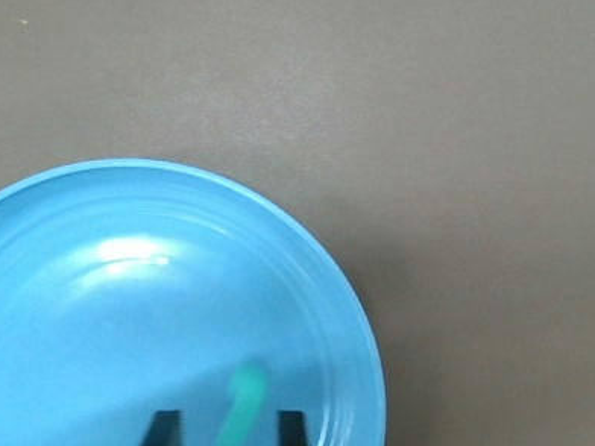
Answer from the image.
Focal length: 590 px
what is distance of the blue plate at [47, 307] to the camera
That's 23.8 cm.
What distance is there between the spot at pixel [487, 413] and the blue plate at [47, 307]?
They're about 19.4 cm apart.
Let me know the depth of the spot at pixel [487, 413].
The spot at pixel [487, 413] sits about 26.1 cm away.
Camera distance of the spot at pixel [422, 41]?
25.2 cm, roughly.
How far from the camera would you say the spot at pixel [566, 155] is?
The depth is 25.9 cm.
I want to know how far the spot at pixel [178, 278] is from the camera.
Its depth is about 24.2 cm.
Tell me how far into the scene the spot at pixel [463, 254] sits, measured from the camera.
Estimated at 25.7 cm.
